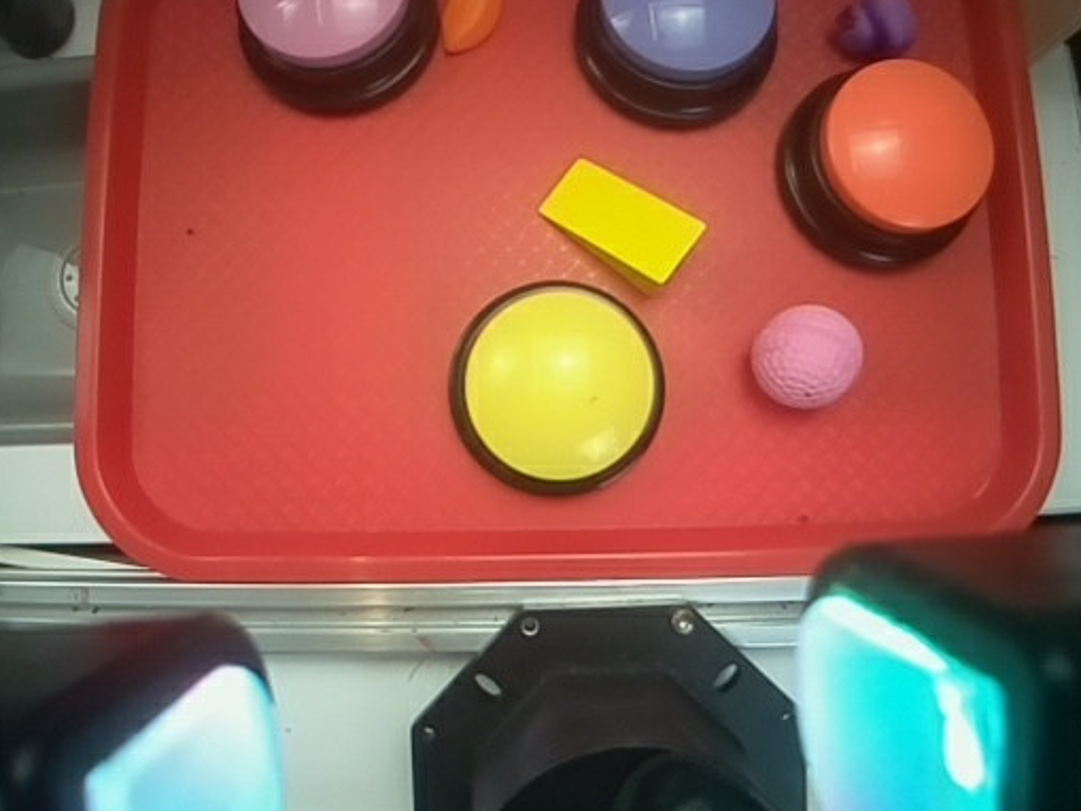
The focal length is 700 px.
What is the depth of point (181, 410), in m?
0.29
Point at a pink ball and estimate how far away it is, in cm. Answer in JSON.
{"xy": [808, 357], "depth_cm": 25.4}
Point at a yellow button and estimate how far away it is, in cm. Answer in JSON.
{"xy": [555, 387], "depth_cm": 25.6}
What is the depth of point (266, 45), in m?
0.27
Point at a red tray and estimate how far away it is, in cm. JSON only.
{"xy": [136, 270], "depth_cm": 29.6}
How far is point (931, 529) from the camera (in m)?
0.29
